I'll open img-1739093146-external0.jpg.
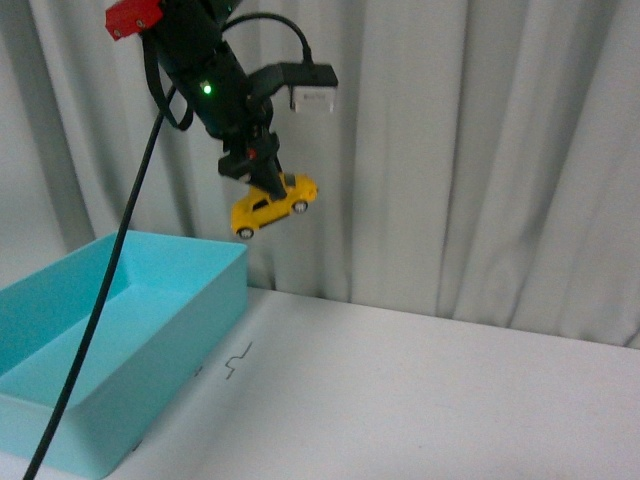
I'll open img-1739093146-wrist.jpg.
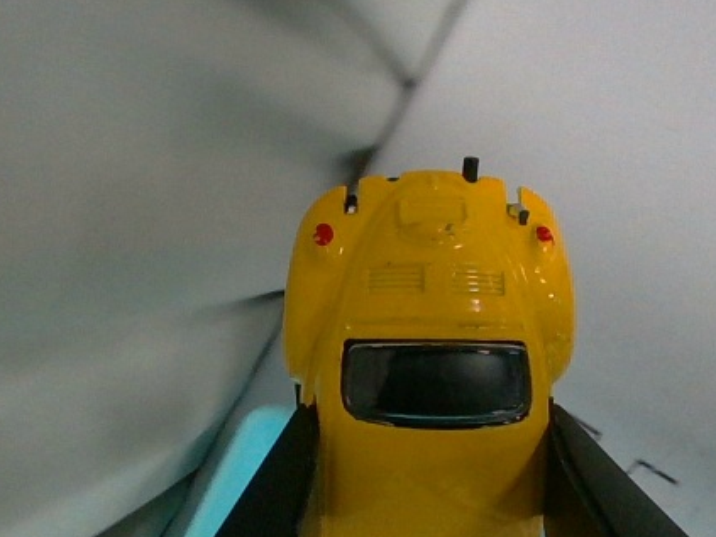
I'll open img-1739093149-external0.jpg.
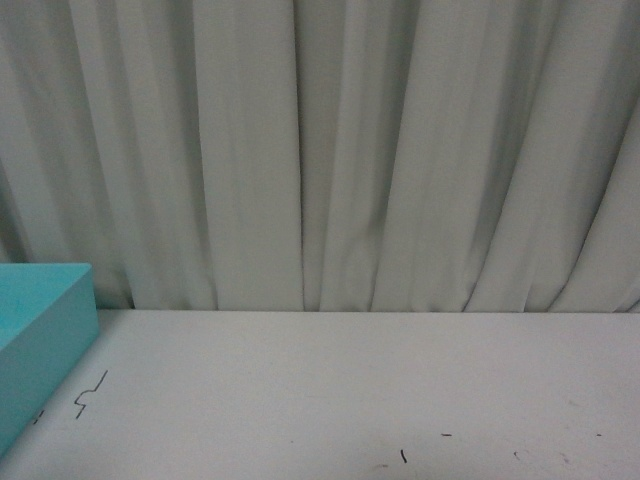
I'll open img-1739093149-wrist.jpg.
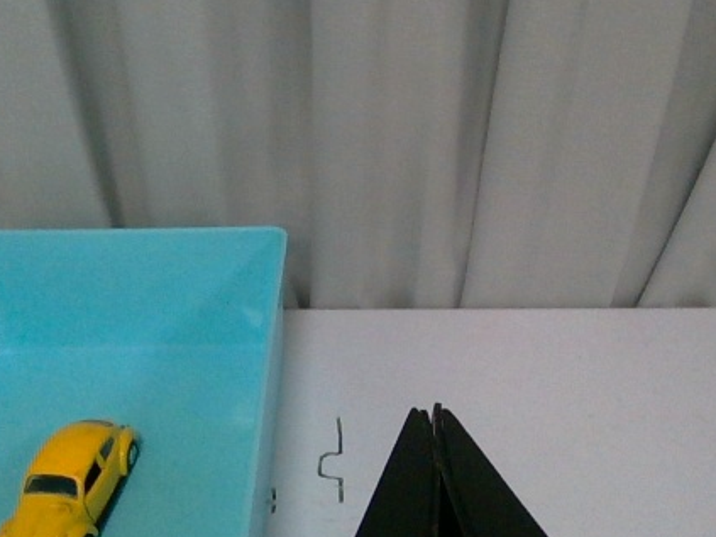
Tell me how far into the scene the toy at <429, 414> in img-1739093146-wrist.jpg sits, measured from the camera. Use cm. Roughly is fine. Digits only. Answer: 9
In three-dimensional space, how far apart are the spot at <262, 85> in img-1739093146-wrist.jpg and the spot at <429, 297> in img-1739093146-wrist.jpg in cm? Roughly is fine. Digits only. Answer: 15
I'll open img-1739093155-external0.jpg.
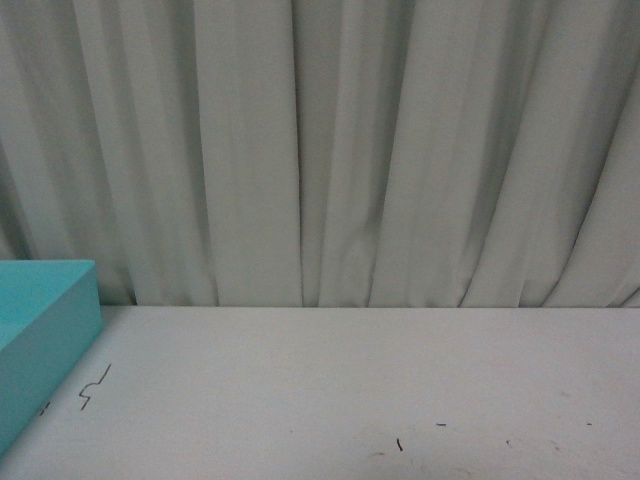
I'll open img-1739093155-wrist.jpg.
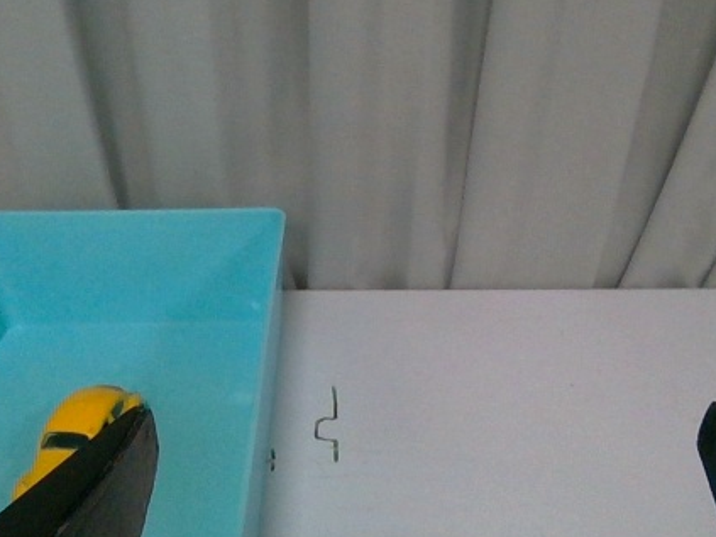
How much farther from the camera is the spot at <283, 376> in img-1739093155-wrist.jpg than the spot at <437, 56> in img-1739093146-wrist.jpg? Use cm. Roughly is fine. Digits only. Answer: 16
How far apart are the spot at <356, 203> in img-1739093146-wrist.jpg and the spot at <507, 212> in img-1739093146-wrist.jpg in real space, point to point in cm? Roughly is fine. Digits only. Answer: 2
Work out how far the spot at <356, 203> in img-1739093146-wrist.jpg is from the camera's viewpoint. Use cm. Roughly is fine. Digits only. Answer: 10
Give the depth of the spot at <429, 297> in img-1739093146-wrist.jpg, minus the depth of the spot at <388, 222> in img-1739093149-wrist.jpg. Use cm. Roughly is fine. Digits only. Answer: -45
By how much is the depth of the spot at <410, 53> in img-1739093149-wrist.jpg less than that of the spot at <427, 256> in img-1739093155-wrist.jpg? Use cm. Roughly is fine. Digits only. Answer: 14
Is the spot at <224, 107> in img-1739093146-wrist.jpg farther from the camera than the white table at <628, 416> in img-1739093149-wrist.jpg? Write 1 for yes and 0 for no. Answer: 0
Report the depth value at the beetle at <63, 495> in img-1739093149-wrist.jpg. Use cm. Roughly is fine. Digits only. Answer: 36
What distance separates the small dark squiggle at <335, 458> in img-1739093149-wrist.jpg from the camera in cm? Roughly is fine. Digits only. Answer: 44
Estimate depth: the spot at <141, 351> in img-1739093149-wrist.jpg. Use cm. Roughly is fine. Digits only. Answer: 53
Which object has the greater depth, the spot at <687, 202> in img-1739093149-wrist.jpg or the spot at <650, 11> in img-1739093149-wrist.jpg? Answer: spot at <687, 202> in img-1739093149-wrist.jpg
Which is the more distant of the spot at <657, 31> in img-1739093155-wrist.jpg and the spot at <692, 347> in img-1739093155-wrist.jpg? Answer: spot at <692, 347> in img-1739093155-wrist.jpg
